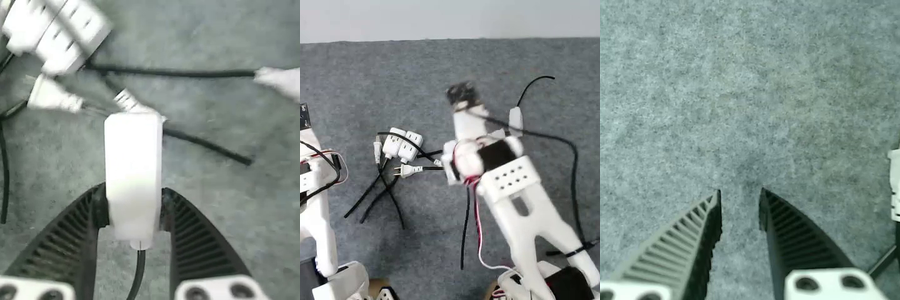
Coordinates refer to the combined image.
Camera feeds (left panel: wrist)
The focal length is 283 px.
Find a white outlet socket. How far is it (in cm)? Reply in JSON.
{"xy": [134, 172], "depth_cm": 11.9}
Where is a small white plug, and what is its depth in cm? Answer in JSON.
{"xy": [128, 100], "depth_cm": 21.7}
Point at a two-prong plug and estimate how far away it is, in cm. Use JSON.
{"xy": [48, 96], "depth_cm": 21.5}
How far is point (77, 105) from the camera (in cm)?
21.4
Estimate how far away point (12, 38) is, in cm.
21.0
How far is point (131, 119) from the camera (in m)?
0.118
